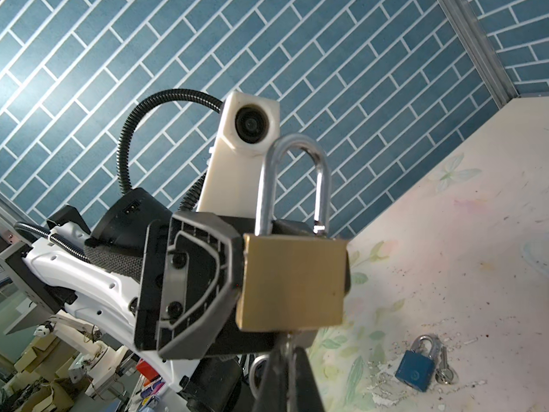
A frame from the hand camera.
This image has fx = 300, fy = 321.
(1) Would the blue padlock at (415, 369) survive a crop that discards the right half of the image?
Solution: no
(2) Someone who gets it right says the blue padlock is on which side of the gripper in the camera view, left or right?
Solution: right
